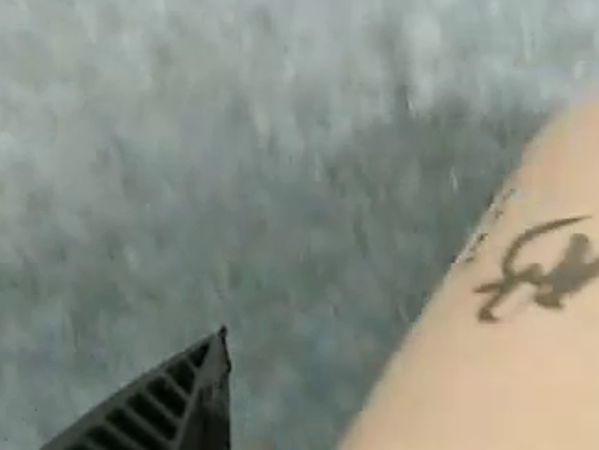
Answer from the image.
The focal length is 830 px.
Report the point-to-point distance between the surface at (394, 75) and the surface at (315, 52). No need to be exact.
2 centimeters
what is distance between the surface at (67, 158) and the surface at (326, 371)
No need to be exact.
8 centimeters
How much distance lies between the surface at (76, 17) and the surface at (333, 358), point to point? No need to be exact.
10 centimeters
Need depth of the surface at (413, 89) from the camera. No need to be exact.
18 centimeters
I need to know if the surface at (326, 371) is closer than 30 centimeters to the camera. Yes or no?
yes
